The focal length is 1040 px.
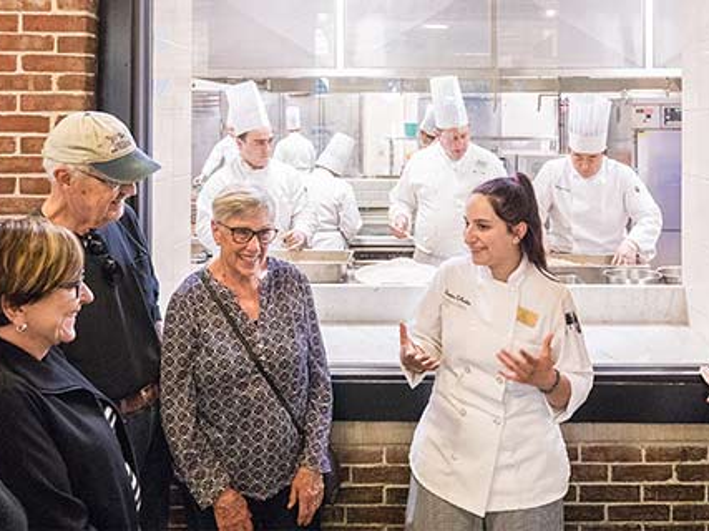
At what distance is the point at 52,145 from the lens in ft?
9.41

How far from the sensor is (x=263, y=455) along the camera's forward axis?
2.99 meters

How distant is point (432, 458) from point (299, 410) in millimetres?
412

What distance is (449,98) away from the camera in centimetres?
585

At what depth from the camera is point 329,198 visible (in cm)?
659

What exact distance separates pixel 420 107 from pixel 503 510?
457 centimetres

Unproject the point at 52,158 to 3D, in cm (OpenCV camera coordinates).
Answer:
(-80, -29, 285)

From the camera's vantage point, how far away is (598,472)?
3.58 m

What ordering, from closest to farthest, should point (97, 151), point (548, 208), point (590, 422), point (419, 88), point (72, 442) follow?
point (72, 442) → point (97, 151) → point (590, 422) → point (548, 208) → point (419, 88)

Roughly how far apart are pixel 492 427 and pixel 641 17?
14.4ft

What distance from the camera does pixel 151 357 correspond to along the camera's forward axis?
3023 millimetres

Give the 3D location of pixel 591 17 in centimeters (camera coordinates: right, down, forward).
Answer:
(156, -163, 675)

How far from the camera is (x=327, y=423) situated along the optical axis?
10.2ft

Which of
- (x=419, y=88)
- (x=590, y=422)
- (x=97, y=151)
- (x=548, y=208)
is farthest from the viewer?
(x=419, y=88)

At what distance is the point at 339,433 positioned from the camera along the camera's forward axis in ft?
11.9

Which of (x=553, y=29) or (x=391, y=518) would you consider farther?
(x=553, y=29)

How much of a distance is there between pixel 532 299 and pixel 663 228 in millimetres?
3456

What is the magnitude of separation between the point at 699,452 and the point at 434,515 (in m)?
1.11

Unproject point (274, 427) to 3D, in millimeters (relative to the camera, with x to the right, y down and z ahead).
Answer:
(-225, 460, 2991)

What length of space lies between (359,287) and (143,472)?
1.78 metres

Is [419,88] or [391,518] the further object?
[419,88]

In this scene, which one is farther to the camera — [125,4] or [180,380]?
[125,4]

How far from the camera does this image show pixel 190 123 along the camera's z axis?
15.0 ft
